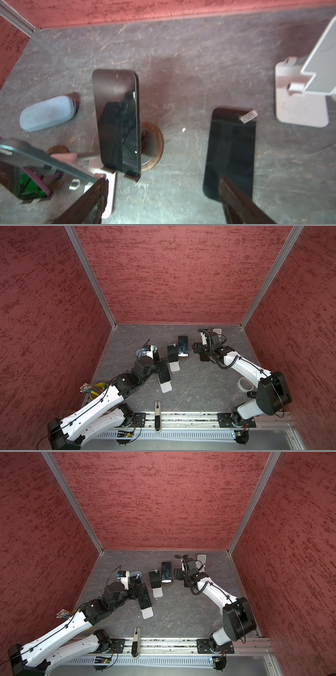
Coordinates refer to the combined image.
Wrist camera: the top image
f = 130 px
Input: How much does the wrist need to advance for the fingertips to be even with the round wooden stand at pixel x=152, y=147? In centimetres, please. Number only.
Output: 13.4
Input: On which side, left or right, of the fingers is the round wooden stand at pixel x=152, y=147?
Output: left
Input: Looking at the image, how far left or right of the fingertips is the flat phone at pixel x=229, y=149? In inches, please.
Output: 4.7 to the right
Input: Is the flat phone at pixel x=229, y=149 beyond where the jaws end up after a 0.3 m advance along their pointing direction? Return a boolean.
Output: False
